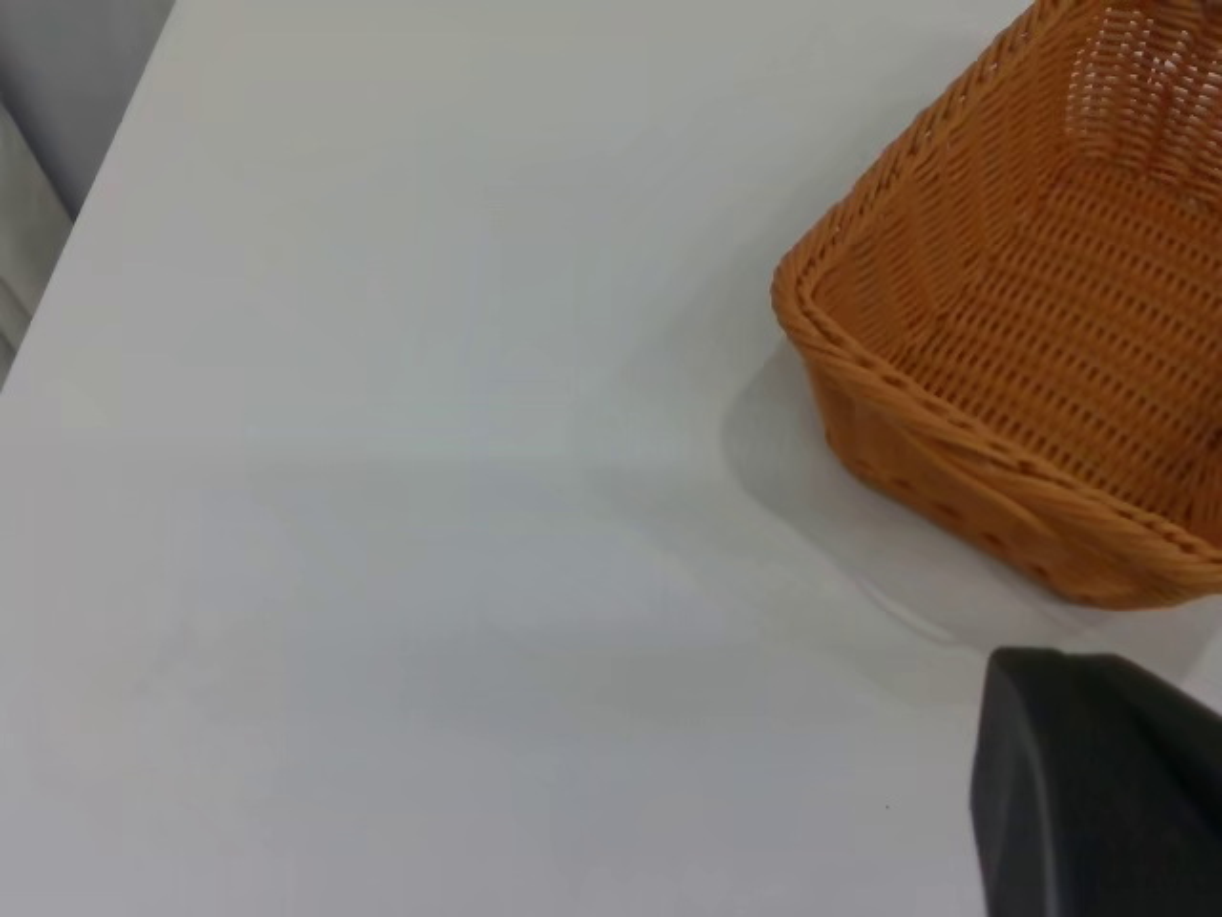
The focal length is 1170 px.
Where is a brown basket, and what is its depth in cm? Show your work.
Position in the image: (999, 314)
Edge pixels: (997, 39), (997, 554)
Span in the image = 554 − 39 = 515 px
Actual span ≈ 22.1 cm
Depth = focal length × actual span / span in the image = 1170 × 22.1 / 515 = 50.2 cm
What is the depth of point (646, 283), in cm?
56.6
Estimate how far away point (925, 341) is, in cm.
53.6
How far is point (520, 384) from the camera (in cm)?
53.7
